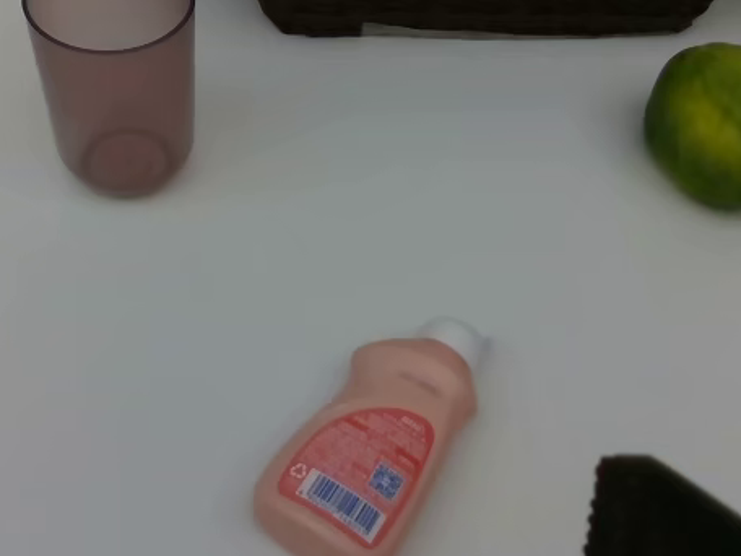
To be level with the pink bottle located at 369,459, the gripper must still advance 8 inches.
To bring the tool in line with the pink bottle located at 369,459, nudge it right.
